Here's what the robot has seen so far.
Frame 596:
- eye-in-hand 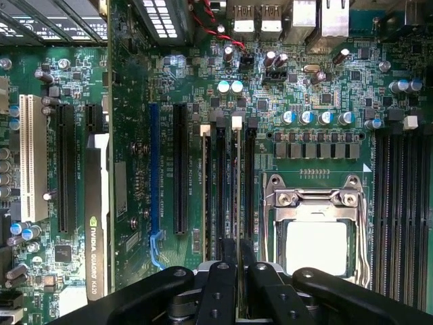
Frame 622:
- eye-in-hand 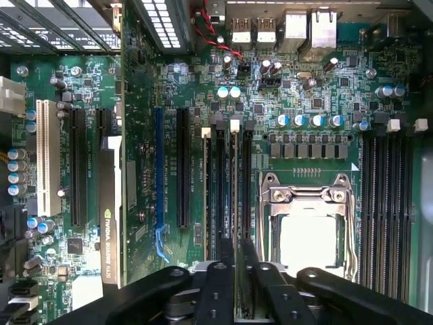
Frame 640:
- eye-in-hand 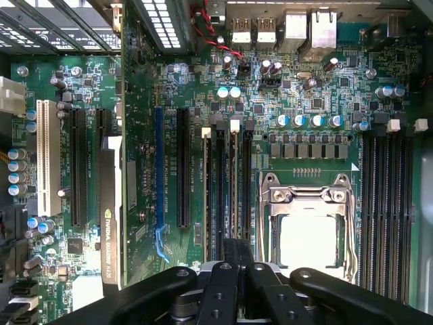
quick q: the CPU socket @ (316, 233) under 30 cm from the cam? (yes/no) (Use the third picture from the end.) Yes
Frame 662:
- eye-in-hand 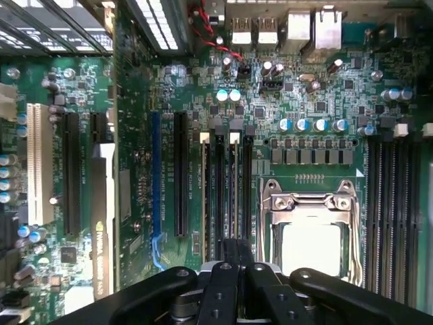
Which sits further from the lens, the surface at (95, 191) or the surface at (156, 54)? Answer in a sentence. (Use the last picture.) The surface at (156, 54) is the more distant one.
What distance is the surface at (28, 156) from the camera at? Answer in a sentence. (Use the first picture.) The camera is 17.8 cm from the surface at (28, 156).
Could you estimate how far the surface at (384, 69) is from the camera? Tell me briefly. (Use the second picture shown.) About 20.6 cm.
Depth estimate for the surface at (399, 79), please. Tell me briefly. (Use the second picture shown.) Approximately 20.6 cm.
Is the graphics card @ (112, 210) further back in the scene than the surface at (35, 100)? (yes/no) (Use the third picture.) No
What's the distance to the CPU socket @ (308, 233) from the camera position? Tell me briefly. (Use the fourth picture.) 19.4 cm or so.
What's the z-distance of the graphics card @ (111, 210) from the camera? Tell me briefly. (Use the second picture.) 13.9 cm or so.
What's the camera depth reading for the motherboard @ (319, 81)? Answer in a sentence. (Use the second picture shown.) It's roughly 20.5 cm from the lens.
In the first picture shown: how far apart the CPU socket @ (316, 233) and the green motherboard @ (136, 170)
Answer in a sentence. The distance is about 12.9 cm.
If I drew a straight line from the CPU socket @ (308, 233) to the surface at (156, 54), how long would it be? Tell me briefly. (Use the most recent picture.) Around 17.1 cm, point to point.
